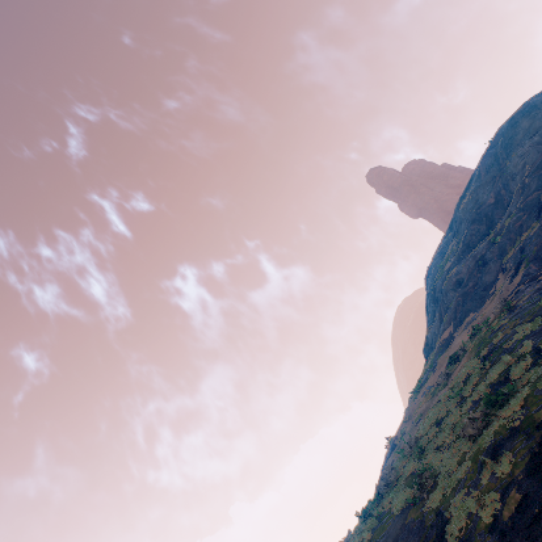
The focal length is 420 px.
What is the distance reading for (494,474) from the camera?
11.6 metres

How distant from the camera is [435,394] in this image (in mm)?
26975

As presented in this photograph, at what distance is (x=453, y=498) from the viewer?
12.9 metres

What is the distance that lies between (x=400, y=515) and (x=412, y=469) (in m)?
2.67

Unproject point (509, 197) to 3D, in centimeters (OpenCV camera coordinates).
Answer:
(2152, -652, 3953)

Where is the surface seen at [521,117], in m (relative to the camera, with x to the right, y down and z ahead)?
(24.95, -15.20, 44.02)

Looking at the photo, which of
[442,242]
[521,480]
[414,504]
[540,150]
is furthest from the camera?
[442,242]

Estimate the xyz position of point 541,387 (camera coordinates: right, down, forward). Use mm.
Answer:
(7950, 3482, 12765)

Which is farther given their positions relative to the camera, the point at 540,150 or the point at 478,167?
the point at 478,167

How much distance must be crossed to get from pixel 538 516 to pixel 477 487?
2.78 m

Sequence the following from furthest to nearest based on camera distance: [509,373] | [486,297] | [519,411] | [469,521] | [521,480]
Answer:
[486,297] → [509,373] → [519,411] → [469,521] → [521,480]

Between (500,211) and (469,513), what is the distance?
35051 millimetres

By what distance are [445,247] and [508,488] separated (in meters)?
51.9

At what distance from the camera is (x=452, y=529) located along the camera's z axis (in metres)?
11.9

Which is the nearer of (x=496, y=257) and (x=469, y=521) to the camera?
(x=469, y=521)

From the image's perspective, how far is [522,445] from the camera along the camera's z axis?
37.5 ft

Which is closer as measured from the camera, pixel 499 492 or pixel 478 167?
pixel 499 492

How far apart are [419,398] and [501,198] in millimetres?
21808

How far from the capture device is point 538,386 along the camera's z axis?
12.9 m

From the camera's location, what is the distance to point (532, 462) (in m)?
10.6

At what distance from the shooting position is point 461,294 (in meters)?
36.9

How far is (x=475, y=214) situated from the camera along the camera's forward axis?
44.4 metres

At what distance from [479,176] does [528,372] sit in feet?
135
